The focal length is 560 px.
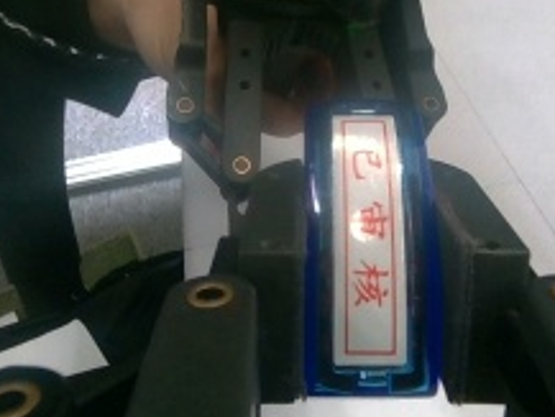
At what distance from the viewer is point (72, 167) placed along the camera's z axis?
1397 millimetres

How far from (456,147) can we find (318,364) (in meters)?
0.289

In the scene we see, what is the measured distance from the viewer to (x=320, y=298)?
0.081 metres

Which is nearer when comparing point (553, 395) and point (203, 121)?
point (553, 395)

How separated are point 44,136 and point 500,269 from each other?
38.1cm

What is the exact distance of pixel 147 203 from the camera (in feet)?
4.220

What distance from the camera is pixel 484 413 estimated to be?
0.236 metres

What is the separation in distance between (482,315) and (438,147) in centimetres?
28.6

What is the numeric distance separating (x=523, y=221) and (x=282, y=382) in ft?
0.849

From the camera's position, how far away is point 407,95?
0.161m

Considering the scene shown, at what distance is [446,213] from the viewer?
80mm

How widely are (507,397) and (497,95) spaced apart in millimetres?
334

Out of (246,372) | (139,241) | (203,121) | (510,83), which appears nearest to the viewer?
(246,372)

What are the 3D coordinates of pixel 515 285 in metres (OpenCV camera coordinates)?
(0.031, 0.010, 0.072)

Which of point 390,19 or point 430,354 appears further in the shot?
point 390,19

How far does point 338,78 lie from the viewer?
175 mm

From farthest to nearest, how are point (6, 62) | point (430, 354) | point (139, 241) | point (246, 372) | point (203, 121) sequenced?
point (139, 241) > point (6, 62) > point (203, 121) > point (430, 354) > point (246, 372)

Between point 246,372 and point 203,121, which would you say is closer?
point 246,372

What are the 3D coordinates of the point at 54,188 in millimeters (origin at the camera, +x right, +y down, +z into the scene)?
(-170, -16, 436)

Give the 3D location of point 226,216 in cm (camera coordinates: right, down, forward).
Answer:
(-2.9, 0.4, 33.0)

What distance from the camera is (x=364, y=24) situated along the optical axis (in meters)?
0.163

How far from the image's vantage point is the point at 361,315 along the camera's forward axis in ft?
0.260

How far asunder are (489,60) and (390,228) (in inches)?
14.25
